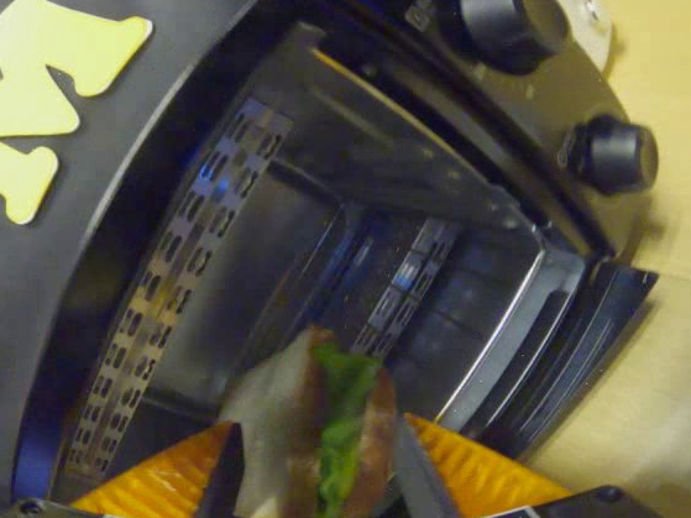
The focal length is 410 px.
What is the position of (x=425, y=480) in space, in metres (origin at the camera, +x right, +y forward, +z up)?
(0.024, 0.094, -0.069)

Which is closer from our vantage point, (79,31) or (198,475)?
(198,475)

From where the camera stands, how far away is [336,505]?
12.3 cm

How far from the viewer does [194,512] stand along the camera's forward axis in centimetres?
7.2

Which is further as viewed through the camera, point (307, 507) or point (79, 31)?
point (79, 31)

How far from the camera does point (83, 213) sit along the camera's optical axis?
42.6cm

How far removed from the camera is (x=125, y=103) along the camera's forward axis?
42.0 centimetres

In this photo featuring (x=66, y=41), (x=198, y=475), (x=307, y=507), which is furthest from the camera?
(x=66, y=41)

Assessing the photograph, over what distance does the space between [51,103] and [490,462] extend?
605 millimetres

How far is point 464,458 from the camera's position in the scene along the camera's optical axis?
105 millimetres

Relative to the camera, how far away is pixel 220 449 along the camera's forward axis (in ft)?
0.366

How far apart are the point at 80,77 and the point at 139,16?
12.7 centimetres

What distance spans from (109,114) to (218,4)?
0.759ft

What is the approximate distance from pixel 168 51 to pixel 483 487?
57.5cm

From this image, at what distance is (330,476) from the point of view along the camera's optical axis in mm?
125

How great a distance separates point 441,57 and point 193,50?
0.478m

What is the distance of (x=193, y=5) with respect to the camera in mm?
414

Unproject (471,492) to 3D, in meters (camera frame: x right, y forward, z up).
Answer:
(0.035, 0.084, -0.068)

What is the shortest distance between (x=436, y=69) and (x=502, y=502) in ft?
0.422

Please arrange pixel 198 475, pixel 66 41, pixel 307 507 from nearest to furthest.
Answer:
1. pixel 198 475
2. pixel 307 507
3. pixel 66 41

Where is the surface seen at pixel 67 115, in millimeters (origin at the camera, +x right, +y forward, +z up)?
(-359, 398, 221)

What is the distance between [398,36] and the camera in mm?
86

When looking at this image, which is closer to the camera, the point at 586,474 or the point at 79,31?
the point at 586,474
